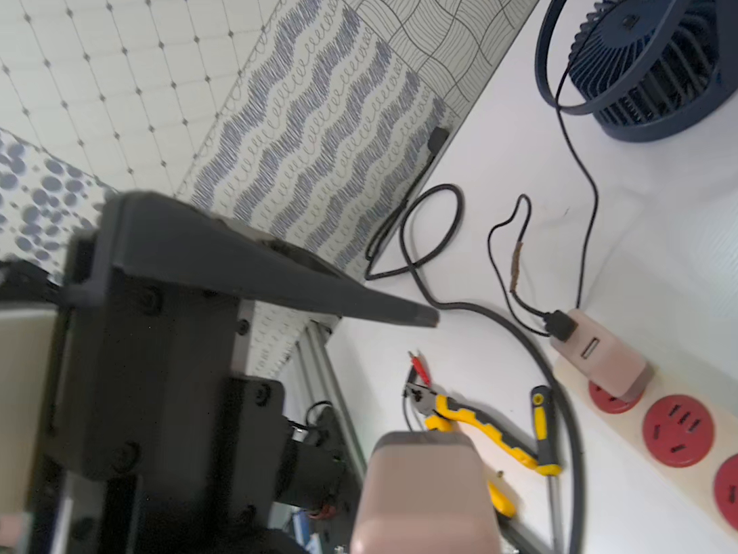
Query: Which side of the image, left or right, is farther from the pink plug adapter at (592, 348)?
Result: left
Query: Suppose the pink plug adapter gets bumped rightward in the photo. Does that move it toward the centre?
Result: no
